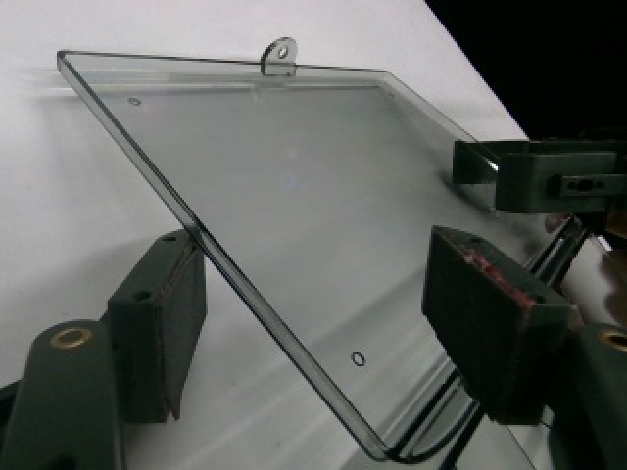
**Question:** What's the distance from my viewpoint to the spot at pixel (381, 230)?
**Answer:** approximately 17.9 cm

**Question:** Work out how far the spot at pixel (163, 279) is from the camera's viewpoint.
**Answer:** approximately 6.9 cm

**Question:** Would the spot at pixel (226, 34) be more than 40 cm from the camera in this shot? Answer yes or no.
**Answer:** no

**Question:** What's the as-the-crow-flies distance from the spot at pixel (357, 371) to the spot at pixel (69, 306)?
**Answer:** approximately 7.6 cm

